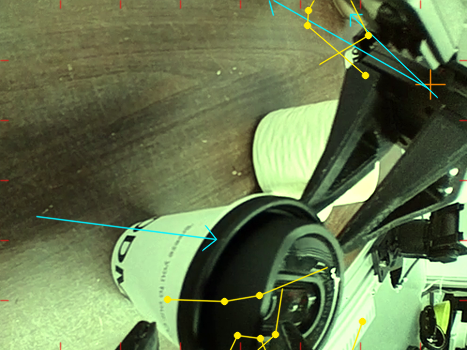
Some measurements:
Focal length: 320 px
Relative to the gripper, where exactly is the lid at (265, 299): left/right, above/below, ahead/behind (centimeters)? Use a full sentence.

In the tool frame, the lid at (265, 299) is offset from the fingertips by 1.6 cm right, 1.0 cm up and 0.8 cm forward.

